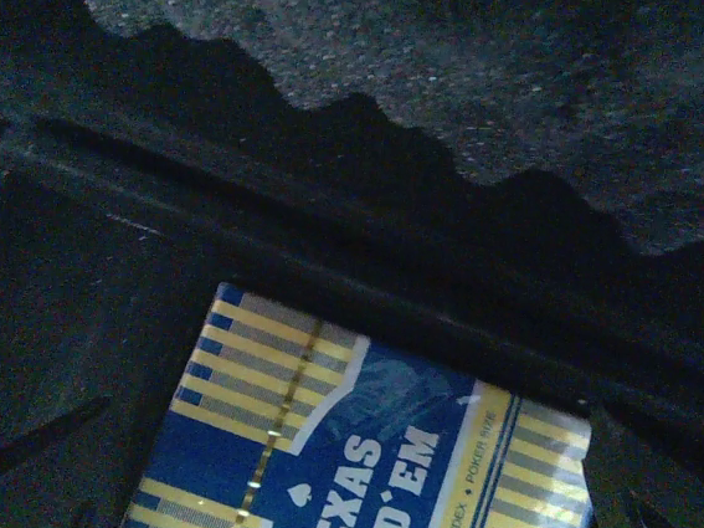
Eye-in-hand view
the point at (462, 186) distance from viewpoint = 3.4 inches
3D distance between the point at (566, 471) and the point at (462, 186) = 2.6 inches
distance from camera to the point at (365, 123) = 3.4 inches
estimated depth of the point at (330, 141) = 3.4 inches
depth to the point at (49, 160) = 3.3 inches
